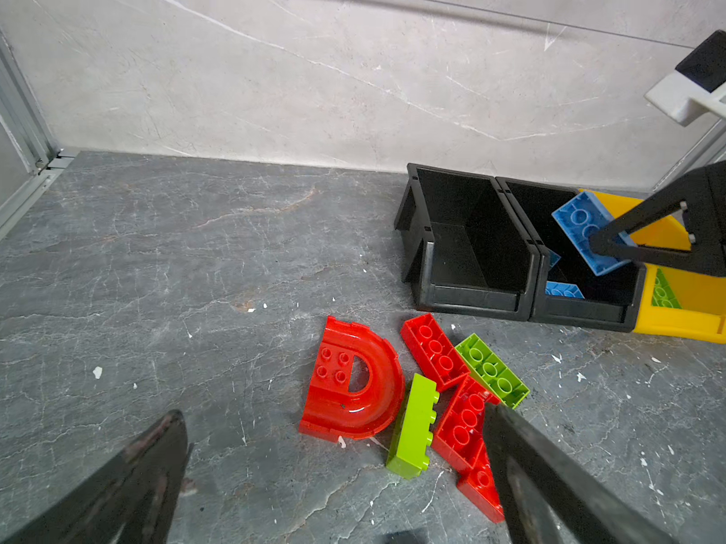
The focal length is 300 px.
depth at point (659, 207):
22.9 cm
depth of point (673, 100):
22.7 cm
lens-to-red arch at (376, 377) distance:
27.3 cm
distance from camera to the counter at (139, 283):
29.6 cm
measured distance the red arch at (376, 377) to the counter at (139, 283):
25.2 cm
